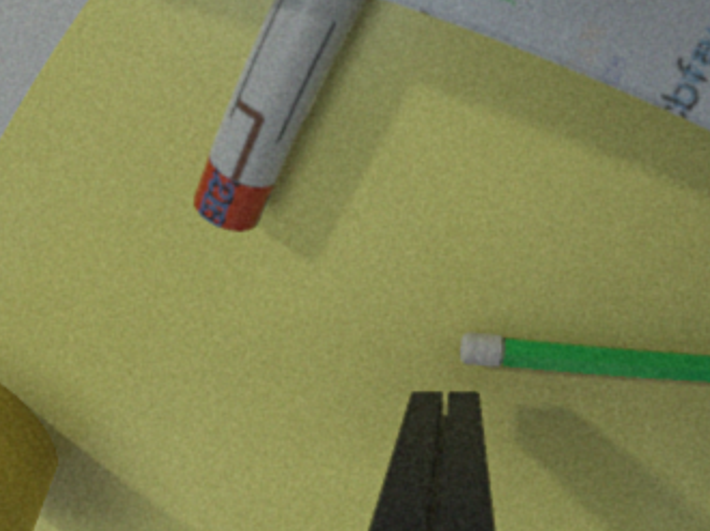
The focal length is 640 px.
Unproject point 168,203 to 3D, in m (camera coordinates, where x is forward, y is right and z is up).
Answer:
(0.137, -0.041, 0.013)

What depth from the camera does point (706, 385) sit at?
0.453 ft

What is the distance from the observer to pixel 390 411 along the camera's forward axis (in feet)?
0.516

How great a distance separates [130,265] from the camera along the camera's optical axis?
0.486 feet

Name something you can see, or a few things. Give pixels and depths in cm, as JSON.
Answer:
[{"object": "pencil", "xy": [633, 362], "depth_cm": 13.1}, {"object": "battery", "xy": [274, 97], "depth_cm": 10.6}]

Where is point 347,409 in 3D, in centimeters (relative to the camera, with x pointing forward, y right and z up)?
(15.9, -0.2, -3.6)

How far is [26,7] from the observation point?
120mm

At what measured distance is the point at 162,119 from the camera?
0.417 ft

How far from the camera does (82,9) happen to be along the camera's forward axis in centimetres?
11.8

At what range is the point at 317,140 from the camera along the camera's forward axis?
0.124 meters

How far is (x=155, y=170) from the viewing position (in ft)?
0.439
